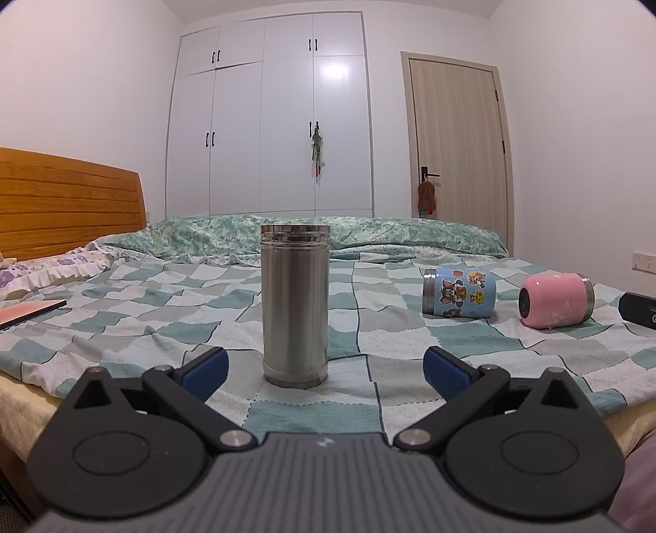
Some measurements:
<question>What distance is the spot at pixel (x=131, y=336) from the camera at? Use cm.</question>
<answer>35.8 centimeters, roughly.</answer>
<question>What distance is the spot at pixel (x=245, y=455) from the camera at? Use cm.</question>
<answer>5.4 centimeters, roughly.</answer>
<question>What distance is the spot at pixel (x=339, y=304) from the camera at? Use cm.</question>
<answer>55.3 centimeters, roughly.</answer>
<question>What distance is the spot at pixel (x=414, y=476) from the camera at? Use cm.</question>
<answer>4.8 centimeters, roughly.</answer>
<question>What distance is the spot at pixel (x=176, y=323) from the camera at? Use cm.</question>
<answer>45.0 centimeters, roughly.</answer>
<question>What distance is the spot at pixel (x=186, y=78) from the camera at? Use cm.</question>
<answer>214.8 centimeters, roughly.</answer>
